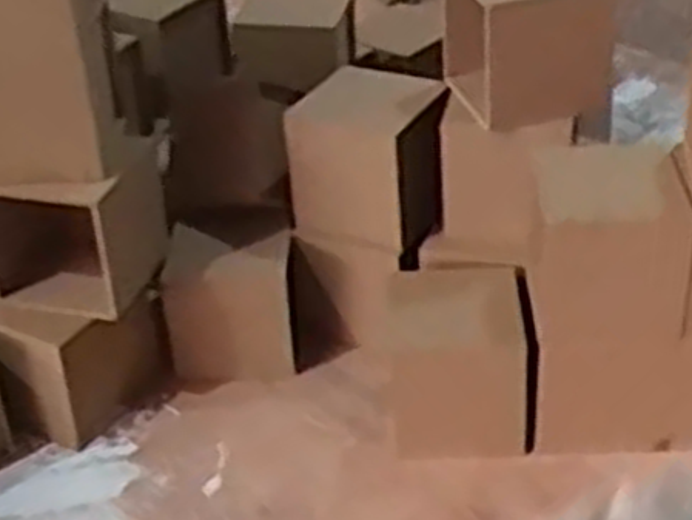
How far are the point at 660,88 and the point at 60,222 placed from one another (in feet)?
2.620

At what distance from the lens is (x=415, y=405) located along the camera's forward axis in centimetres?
105.2

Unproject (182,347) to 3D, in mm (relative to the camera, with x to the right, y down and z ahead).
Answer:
(-144, 77, 1064)

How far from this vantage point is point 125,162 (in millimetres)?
1019

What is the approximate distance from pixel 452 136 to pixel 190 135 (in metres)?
0.296

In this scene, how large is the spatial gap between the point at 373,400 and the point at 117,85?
35.4 centimetres

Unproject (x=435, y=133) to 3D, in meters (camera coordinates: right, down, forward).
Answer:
(0.075, -0.105, 1.001)

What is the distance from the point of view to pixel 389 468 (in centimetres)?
97.3

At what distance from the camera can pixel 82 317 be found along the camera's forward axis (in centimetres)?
101.1

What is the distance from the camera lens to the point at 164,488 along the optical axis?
3.293 ft

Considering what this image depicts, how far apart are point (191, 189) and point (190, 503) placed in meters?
0.282

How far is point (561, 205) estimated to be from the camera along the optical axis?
39.51 inches

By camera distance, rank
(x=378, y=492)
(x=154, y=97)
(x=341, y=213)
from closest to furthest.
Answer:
1. (x=378, y=492)
2. (x=341, y=213)
3. (x=154, y=97)

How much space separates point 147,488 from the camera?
1.003 meters

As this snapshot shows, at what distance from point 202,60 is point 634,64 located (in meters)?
0.580

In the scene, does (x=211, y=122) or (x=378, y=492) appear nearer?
(x=378, y=492)

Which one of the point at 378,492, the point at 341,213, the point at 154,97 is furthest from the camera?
the point at 154,97

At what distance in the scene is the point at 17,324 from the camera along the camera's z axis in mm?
1032

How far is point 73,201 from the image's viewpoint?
0.954 m

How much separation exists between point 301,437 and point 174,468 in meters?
0.109

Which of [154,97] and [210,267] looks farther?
[154,97]

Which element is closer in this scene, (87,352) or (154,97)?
(87,352)

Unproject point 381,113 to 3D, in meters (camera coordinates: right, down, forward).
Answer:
(0.030, -0.122, 1.004)
